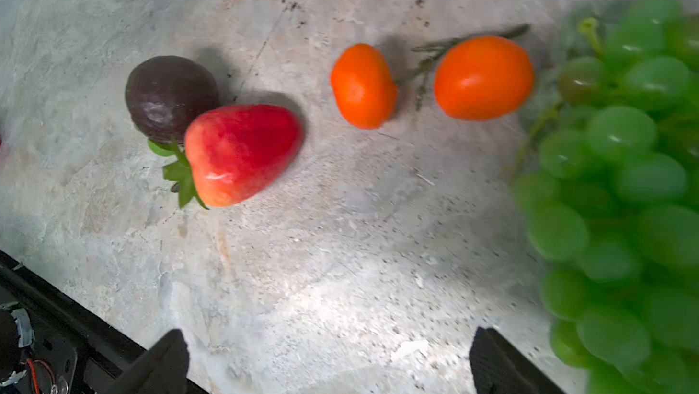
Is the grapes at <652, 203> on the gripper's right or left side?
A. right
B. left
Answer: A
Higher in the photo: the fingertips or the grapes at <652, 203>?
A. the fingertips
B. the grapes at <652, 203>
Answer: B
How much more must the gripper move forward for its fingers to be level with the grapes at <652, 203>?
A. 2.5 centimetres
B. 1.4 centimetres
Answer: A
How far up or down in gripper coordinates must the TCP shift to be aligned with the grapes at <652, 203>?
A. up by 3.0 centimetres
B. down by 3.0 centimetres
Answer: A
